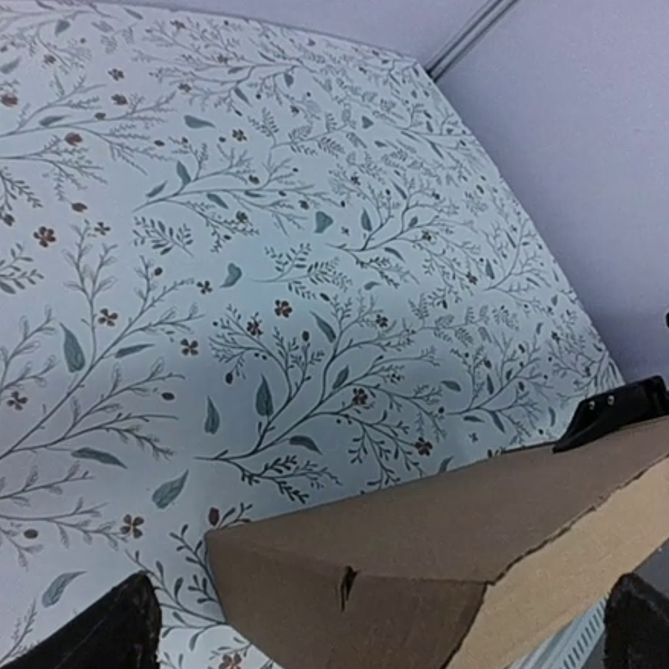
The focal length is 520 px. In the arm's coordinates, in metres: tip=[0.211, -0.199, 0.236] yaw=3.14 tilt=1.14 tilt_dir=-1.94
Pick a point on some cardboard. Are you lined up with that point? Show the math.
Cardboard: pixel (394, 597)
Going straight down, the gripper lands at: (135, 614)
Offset right in the picture ≈ 0.029 m
Offset up in the picture ≈ 0.007 m
Picture right, in the arm's axes = (cos(yaw), sin(yaw)) = (cos(3.14), sin(3.14)) = (-1.000, 0.002)
Picture up, in the arm's axes = (-sin(yaw), cos(yaw)) = (-0.002, -1.000)
Move = offset right · picture right + offset up · picture up = 0.029 · (-1.000, 0.002) + 0.007 · (-0.002, -1.000) = (-0.029, -0.007) m
Target = tip + move = (0.211, -0.199) + (-0.029, -0.007) = (0.182, -0.206) m
Length of the move = √((-0.029)² + (-0.007)²) = 0.030 m
Lined up (within 0.02 m)? 0.030 ≥ 0.02, so no
